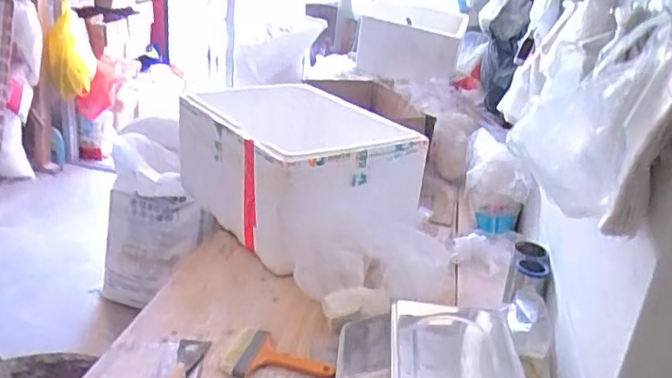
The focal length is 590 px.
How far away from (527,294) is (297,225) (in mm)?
536

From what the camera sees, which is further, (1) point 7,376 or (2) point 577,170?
(1) point 7,376

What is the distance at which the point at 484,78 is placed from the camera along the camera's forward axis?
6.216 ft

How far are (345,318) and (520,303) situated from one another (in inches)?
14.23

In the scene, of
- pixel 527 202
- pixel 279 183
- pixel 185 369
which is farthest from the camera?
pixel 527 202

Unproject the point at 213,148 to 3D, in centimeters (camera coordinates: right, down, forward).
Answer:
(-32.1, -10.6, 155.4)

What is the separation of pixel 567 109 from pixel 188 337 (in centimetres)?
81.5

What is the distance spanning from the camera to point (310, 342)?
1210mm

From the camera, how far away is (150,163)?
2265 millimetres

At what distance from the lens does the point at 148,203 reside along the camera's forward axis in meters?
2.31

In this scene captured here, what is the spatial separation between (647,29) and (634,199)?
0.740 feet

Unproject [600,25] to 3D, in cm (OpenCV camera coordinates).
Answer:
(49.4, -30.5, 107.6)

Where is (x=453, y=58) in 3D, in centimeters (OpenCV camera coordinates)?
(49.4, -54.9, 244.4)

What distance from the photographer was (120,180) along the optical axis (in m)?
2.39

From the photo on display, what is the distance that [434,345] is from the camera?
1062 millimetres

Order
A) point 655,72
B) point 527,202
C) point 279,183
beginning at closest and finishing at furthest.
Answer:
1. point 655,72
2. point 279,183
3. point 527,202

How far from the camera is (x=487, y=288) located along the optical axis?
140.6 centimetres

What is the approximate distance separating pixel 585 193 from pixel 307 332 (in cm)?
65.3

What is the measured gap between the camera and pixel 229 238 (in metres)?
1.53

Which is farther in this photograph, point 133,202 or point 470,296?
point 133,202

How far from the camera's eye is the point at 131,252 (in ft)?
7.73

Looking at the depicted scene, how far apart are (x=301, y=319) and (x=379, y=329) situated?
0.23 m

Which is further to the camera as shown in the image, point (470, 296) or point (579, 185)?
point (470, 296)
